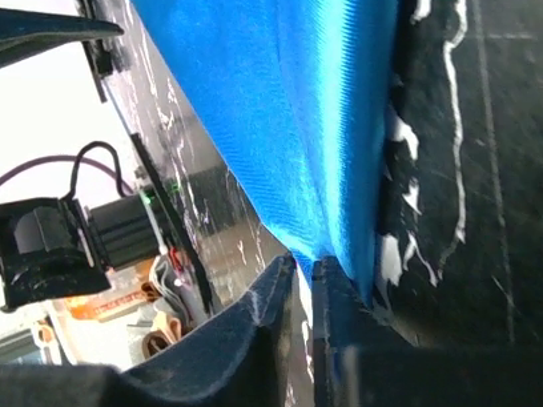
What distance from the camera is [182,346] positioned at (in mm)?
90

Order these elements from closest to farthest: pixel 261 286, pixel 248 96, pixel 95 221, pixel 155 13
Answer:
pixel 261 286 < pixel 248 96 < pixel 155 13 < pixel 95 221

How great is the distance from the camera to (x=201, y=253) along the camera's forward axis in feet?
1.36

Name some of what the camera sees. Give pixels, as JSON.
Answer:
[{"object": "napkin", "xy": [286, 45]}]

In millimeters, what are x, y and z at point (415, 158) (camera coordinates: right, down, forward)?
(24, -7, 95)

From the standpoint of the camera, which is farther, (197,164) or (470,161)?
(197,164)

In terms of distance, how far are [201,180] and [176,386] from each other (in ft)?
0.78

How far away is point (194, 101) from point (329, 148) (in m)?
0.13

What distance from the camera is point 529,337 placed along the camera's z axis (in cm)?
8.2

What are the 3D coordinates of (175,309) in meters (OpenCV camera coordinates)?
(-0.119, 0.133, 0.744)

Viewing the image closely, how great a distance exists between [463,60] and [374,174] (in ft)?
0.12

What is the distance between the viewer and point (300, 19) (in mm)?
106

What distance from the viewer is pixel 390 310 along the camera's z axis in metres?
0.13

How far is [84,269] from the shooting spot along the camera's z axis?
503mm

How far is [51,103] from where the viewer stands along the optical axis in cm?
74.5

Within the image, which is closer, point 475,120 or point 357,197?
point 475,120

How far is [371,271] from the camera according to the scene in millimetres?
128

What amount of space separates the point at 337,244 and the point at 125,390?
8.6 centimetres
